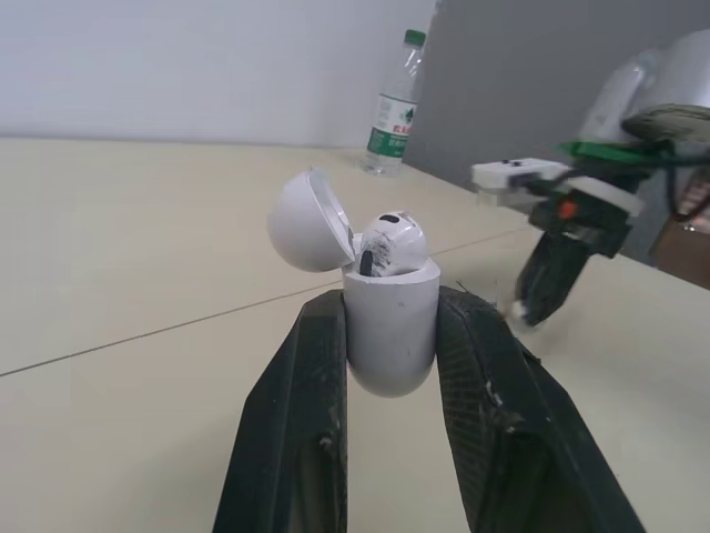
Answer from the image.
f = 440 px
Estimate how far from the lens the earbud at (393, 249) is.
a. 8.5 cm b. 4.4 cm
a
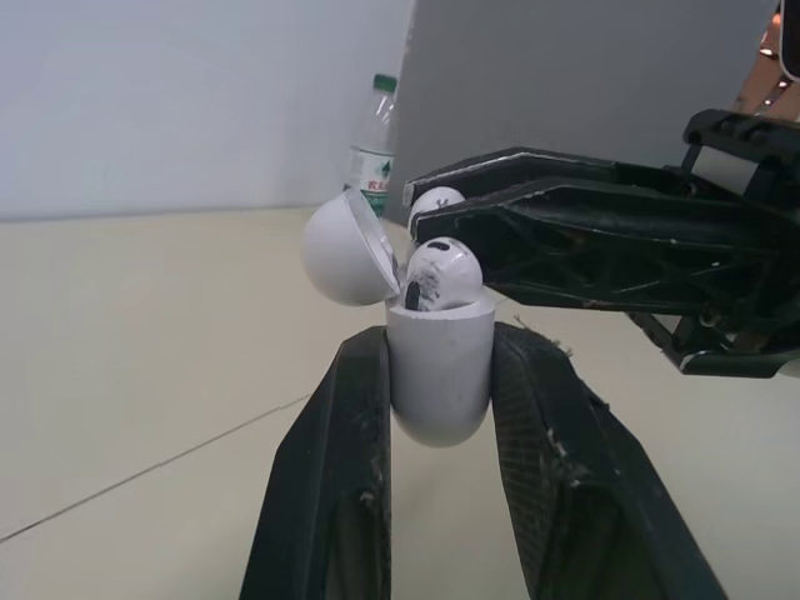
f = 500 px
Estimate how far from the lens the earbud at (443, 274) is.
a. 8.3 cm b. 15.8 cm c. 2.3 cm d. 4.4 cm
a
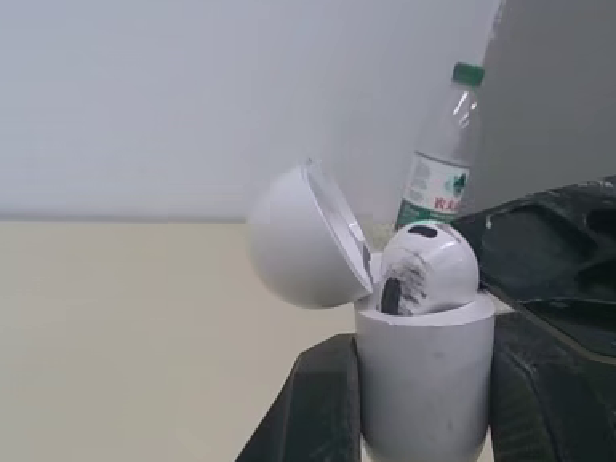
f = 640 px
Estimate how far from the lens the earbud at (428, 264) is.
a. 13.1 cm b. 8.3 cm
b
